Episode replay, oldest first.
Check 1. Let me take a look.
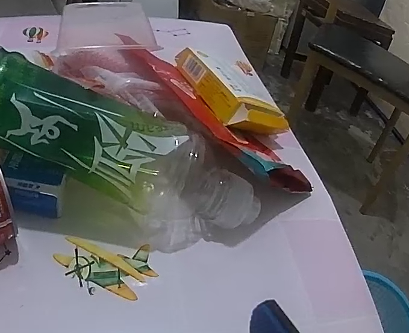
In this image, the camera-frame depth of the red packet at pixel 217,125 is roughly 29.3 centimetres.
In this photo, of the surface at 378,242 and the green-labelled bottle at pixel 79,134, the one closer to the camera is the green-labelled bottle at pixel 79,134.
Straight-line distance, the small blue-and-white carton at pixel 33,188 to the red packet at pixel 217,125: 14.7 centimetres.
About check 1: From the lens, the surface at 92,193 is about 28.3 centimetres away.
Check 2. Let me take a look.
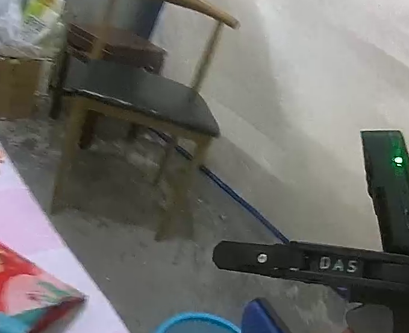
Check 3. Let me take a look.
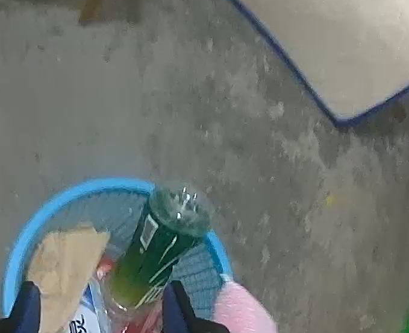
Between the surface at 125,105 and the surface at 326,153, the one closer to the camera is the surface at 125,105.
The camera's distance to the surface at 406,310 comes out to 104.8 centimetres.
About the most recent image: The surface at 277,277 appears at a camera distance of 74.4 centimetres.
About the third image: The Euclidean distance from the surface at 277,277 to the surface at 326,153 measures 43.0 centimetres.
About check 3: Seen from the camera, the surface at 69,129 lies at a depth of 60.3 centimetres.
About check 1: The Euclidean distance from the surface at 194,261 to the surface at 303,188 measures 13.4 centimetres.
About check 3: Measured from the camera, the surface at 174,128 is 73.7 centimetres away.
